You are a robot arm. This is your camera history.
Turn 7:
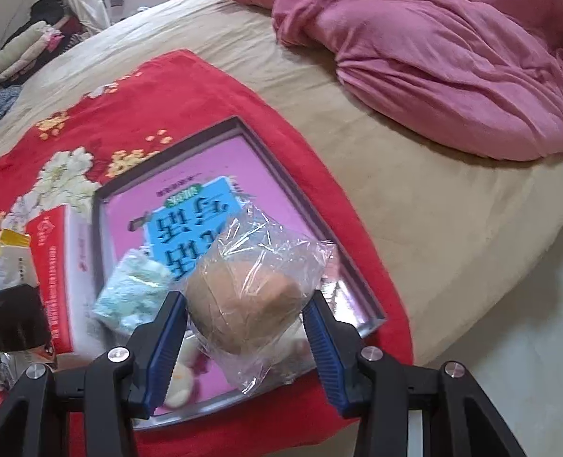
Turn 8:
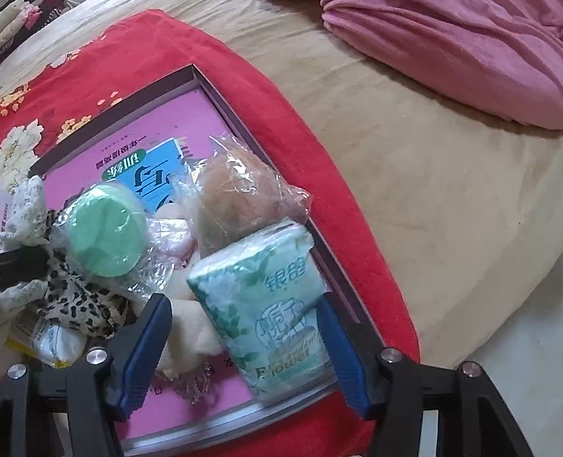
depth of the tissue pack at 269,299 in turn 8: 4.4 inches
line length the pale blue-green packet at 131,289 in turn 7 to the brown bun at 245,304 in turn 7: 7.2 inches
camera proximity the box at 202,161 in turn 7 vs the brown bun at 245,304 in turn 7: the brown bun
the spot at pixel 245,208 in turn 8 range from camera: 5.1 inches
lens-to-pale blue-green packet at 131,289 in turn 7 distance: 9.2 inches
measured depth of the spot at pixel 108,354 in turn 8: 2.6 inches
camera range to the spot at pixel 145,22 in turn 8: 16.7 inches
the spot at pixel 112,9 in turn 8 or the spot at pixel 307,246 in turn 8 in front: the spot at pixel 307,246 in turn 8
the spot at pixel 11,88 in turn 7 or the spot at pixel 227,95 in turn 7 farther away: the spot at pixel 11,88 in turn 7
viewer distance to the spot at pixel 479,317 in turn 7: 10.1 inches
